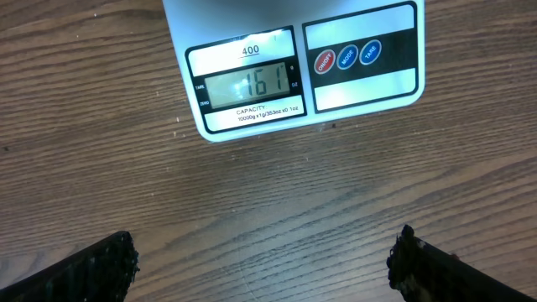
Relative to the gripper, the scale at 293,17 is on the right.
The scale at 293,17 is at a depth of 162 millimetres.
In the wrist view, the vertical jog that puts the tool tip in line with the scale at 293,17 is 73 millimetres up.
